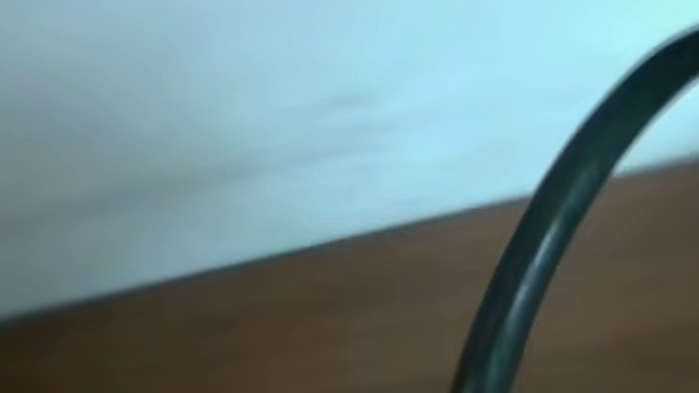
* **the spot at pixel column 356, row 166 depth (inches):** 26.1
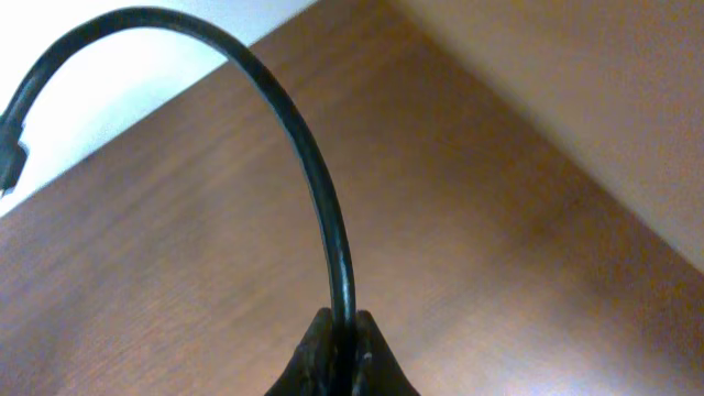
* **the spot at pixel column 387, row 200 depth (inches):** 15.0
